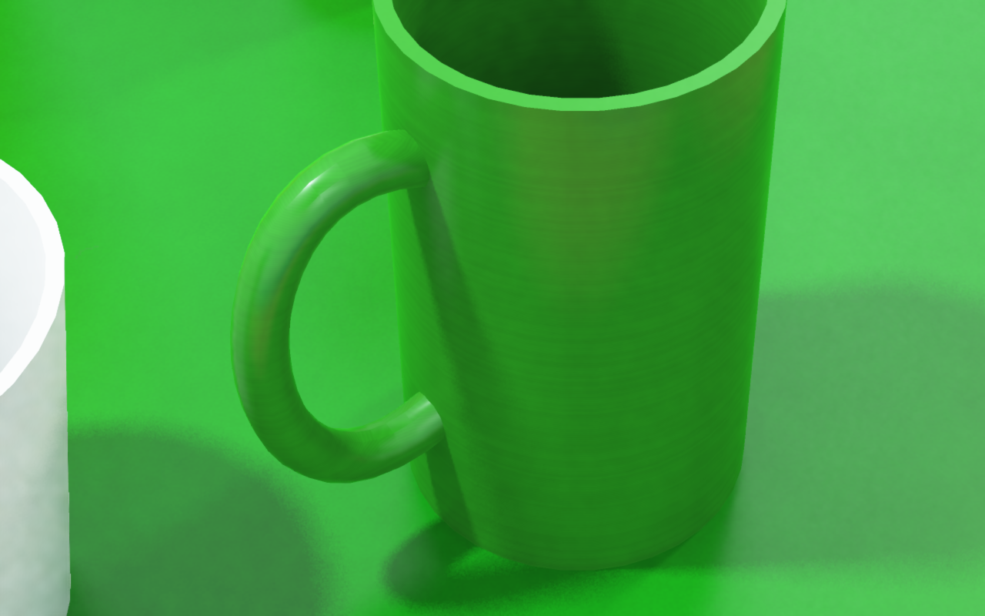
the point at (288, 169) depth from viewpoint ... 19.0 in
measured depth of the mug at pixel (545, 269) ... 13.5 in
the point at (647, 479) depth value ... 15.1 in
the point at (843, 518) observed depth ... 16.0 in
depth reading for the point at (841, 604) ... 15.5 in
camera-nearest of the point at (554, 232) and the point at (169, 165) ... The point at (554, 232)
